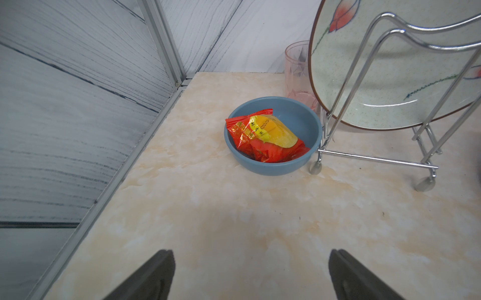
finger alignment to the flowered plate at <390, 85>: right: 6.0 in, up: 2.9 in
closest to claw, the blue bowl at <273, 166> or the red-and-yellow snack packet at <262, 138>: the blue bowl
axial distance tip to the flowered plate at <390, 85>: 5.1 in
